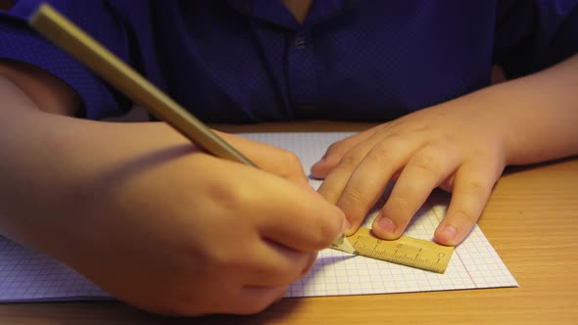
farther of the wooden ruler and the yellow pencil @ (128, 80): the wooden ruler
